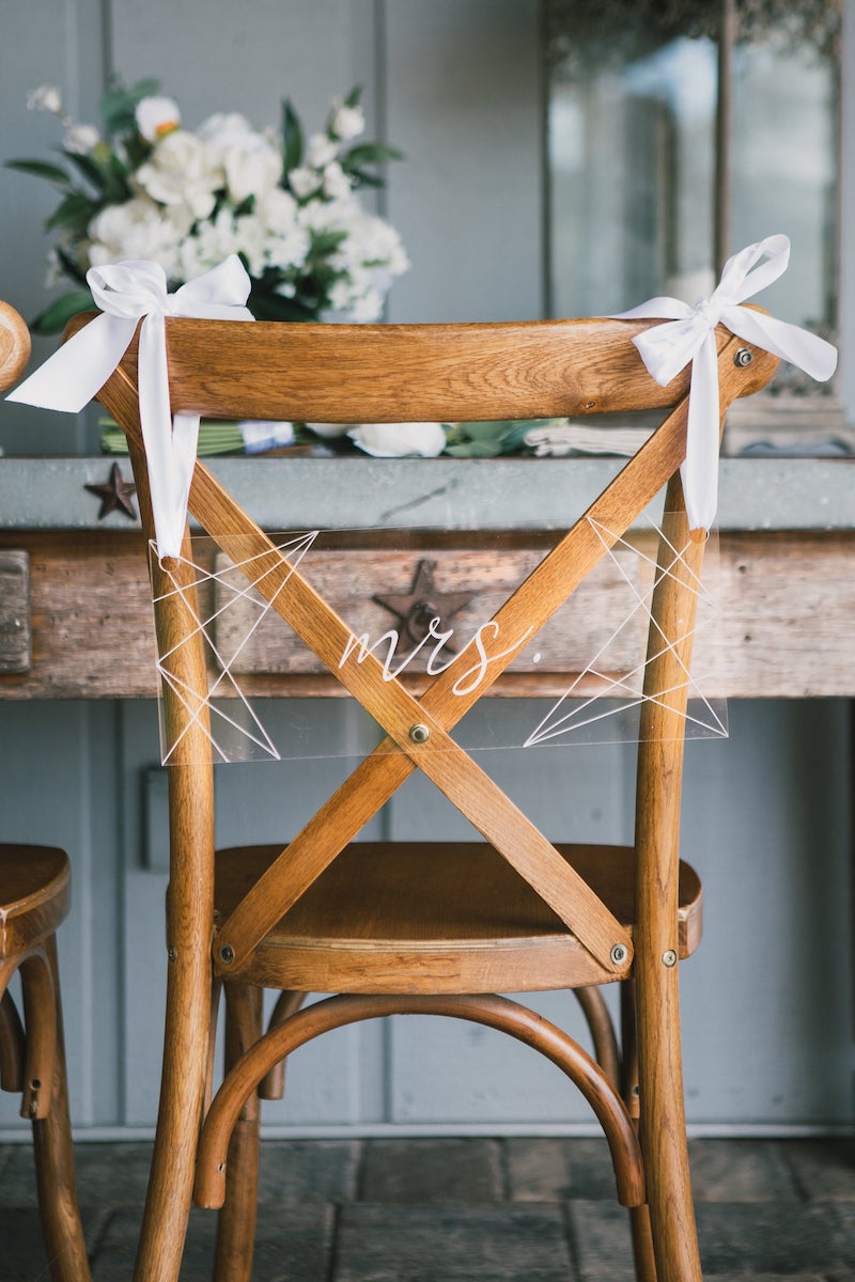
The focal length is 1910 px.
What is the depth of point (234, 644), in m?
1.27
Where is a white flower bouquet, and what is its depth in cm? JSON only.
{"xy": [222, 204], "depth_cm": 188.1}
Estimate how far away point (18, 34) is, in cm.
211.2
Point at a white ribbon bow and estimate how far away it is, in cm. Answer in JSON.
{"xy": [108, 352], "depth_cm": 122.5}
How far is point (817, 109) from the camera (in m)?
2.01
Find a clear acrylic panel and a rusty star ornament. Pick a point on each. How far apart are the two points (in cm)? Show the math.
Clear acrylic panel: at (432, 640), depth ≈ 127.6 cm
Rusty star ornament: at (423, 604), depth ≈ 131.0 cm
Difference in the image plane ≈ 2.5 cm
Depth difference = 131.0 - 127.6 = 3.4 cm
Total distance = √(difference in the image plane² + depth difference²) = √(2.5² + 3.4²) = 4.2 cm
